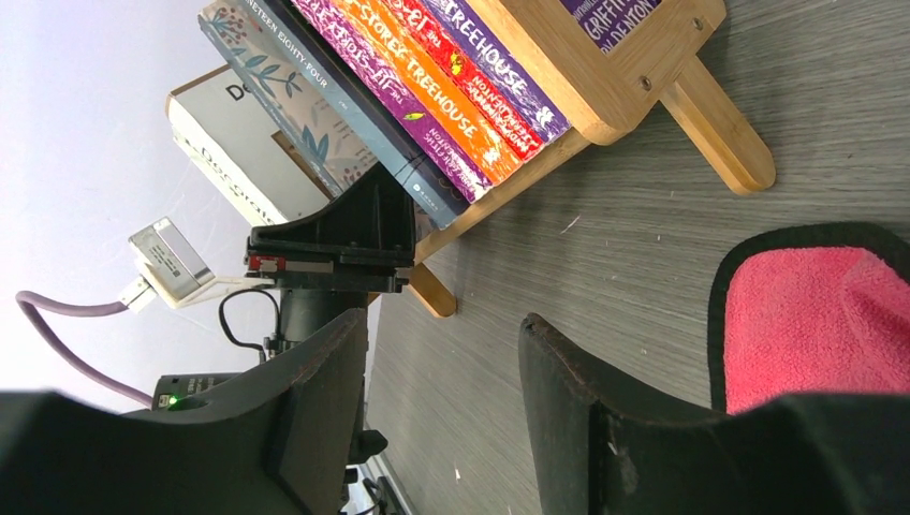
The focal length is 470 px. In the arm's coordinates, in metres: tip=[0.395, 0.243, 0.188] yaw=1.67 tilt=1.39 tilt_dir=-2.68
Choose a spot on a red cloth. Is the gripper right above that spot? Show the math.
Red cloth: pixel (817, 324)
Going straight down, the gripper lands at: (749, 346)
Error right in the picture ≈ 0.030 m
Error up in the picture ≈ 0.006 m
Picture right, in the arm's axes = (cos(yaw), sin(yaw)) = (cos(1.67), sin(1.67)) = (-0.099, 0.995)
Picture up, in the arm's axes = (-sin(yaw), cos(yaw)) = (-0.995, -0.099)
Move = error right * picture right + error up * picture up = 0.030 * (-0.099, 0.995) + 0.006 * (-0.995, -0.099) = (-0.009, 0.029) m
Target = tip + move = (0.395, 0.243) + (-0.009, 0.029) = (0.386, 0.272) m
Length of the move = sqrt((-0.009)^2 + 0.029^2) = 0.030 m
Lined up (within 0.02 m)? 0.030 >= 0.02, so no
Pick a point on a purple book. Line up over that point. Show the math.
Purple book: pixel (516, 91)
Going straight down, the gripper lands at: (749, 346)
Error right in the picture ≈ 0.002 m
Error up in the picture ≈ 0.097 m
Picture right, in the arm's axes = (cos(yaw), sin(yaw)) = (cos(1.67), sin(1.67)) = (-0.099, 0.995)
Picture up, in the arm's axes = (-sin(yaw), cos(yaw)) = (-0.995, -0.099)
Move = error right * picture right + error up * picture up = 0.002 * (-0.099, 0.995) + 0.097 * (-0.995, -0.099) = (-0.097, -0.008) m
Target = tip + move = (0.395, 0.243) + (-0.097, -0.008) = (0.298, 0.235) m
Length of the move = sqrt((-0.097)^2 + (-0.008)^2) = 0.097 m
Lined up before moving (within 0.02 m)? 0.097 >= 0.02, so no
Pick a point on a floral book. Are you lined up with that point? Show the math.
Floral book: pixel (339, 158)
Going straight down, the gripper lands at: (749, 346)
Error right in the picture ≈ -0.148 m
Error up in the picture ≈ 0.132 m
Picture right, in the arm's axes = (cos(yaw), sin(yaw)) = (cos(1.67), sin(1.67)) = (-0.099, 0.995)
Picture up, in the arm's axes = (-sin(yaw), cos(yaw)) = (-0.995, -0.099)
Move = error right * picture right + error up * picture up = -0.148 * (-0.099, 0.995) + 0.132 * (-0.995, -0.099) = (-0.117, -0.160) m
Target = tip + move = (0.395, 0.243) + (-0.117, -0.160) = (0.278, 0.083) m
Length of the move = sqrt((-0.117)^2 + (-0.160)^2) = 0.198 m
Lined up (within 0.02 m)? 0.198 >= 0.02, so no
